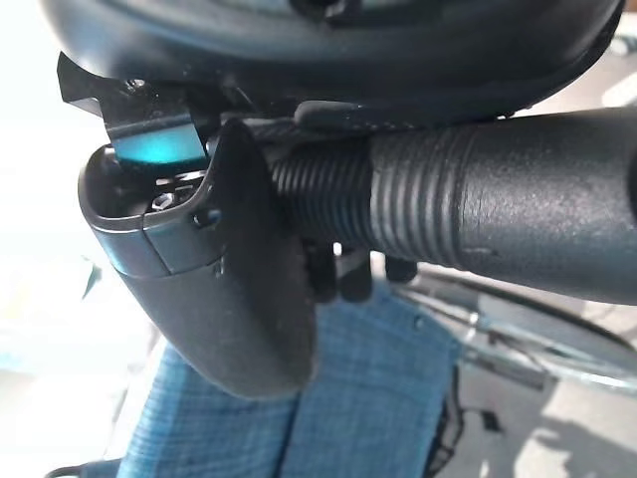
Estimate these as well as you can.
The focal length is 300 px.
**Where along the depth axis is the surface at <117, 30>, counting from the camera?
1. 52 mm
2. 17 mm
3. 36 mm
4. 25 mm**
3. 36 mm

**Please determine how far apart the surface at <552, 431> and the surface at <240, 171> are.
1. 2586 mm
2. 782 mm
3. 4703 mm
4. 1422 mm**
2. 782 mm

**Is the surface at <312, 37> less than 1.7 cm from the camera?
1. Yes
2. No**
2. No

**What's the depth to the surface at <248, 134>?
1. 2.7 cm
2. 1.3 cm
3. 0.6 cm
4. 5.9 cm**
4. 5.9 cm

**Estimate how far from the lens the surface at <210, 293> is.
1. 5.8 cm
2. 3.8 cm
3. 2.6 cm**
1. 5.8 cm

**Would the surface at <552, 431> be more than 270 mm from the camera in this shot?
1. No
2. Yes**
2. Yes

